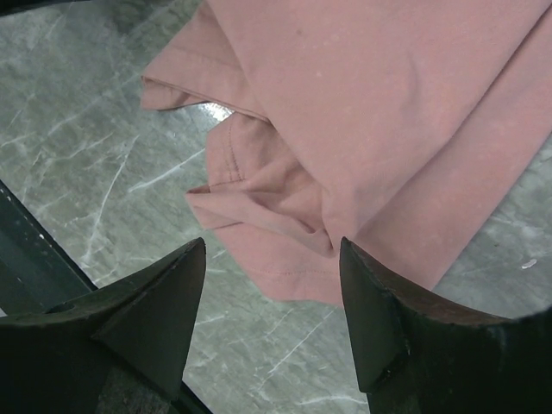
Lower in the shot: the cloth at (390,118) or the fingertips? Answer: The fingertips.
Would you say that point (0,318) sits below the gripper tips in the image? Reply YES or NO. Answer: YES.
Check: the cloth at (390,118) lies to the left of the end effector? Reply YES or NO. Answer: NO.
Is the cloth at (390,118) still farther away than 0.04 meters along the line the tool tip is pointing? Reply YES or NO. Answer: YES.
